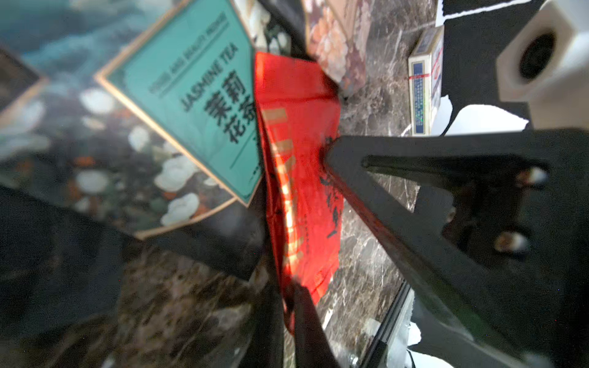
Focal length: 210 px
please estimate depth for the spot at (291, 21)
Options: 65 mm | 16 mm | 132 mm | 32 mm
65 mm
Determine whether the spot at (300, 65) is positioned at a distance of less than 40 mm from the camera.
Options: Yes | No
No
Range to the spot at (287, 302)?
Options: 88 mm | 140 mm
88 mm
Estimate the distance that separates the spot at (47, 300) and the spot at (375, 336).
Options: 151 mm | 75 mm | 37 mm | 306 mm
306 mm
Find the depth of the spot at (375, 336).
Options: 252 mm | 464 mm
252 mm
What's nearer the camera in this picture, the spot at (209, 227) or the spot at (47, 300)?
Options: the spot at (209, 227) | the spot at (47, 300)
the spot at (47, 300)
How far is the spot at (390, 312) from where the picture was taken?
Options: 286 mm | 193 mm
286 mm
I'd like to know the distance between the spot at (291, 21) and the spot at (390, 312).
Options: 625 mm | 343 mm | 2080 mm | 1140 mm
343 mm
